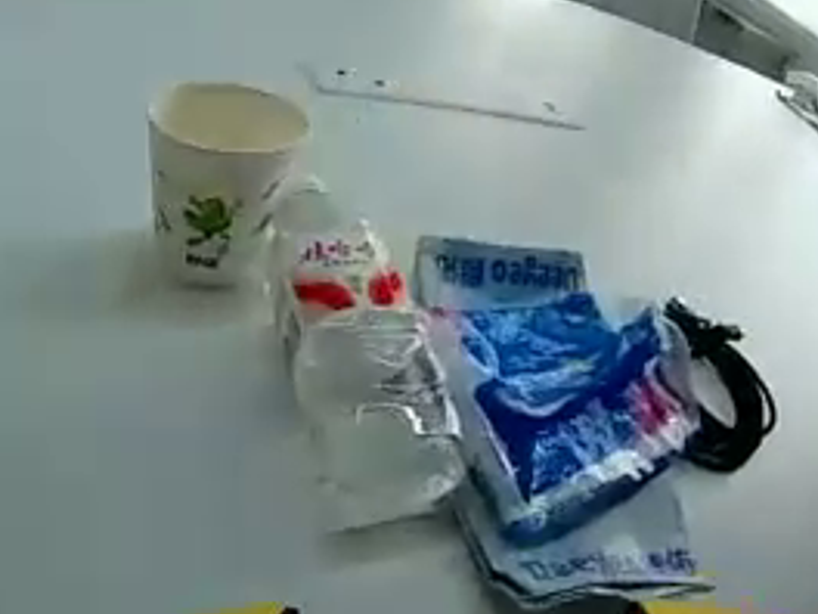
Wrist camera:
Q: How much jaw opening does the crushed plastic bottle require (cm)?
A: 5.4 cm
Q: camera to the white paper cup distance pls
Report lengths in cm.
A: 28.8 cm
